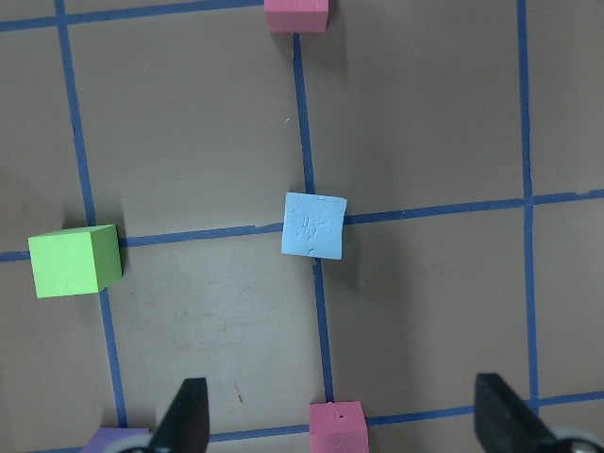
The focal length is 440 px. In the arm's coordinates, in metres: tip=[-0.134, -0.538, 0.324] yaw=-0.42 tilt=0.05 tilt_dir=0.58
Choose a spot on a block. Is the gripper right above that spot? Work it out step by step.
Block: at (76, 260)
Going straight down, the gripper lands at: (309, 260)
Offset right in the picture ≈ -0.225 m
Offset up in the picture ≈ 0.014 m
Picture right, in the arm's axes = (cos(yaw), sin(yaw)) = (cos(-0.42), sin(-0.42)) = (0.913, -0.408)
Picture up, in the arm's axes = (-sin(yaw), cos(yaw)) = (0.408, 0.913)
Move = offset right × picture right + offset up × picture up = -0.225 × (0.913, -0.408) + 0.014 × (0.408, 0.913) = (-0.200, 0.105) m
New position = tip + move = (-0.134, -0.538) + (-0.200, 0.105) = (-0.334, -0.433) m
Distance to move = √((-0.200)² + 0.105²) = 0.226 m
Lined up (within 0.02 m)? 0.226 ≥ 0.02, so no
